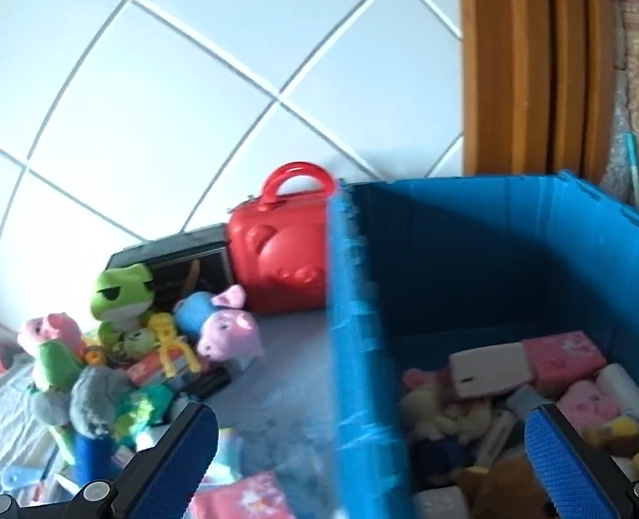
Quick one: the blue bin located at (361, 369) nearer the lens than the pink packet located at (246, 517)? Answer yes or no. Yes.
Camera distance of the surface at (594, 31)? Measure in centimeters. 74.3 cm or so.
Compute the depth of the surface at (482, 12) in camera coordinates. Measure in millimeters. Looks like 710 mm.
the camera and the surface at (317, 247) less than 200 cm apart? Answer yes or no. Yes.
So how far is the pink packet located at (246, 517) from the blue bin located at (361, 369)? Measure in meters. Somewhere around 0.290 m.
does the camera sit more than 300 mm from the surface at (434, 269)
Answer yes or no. Yes.
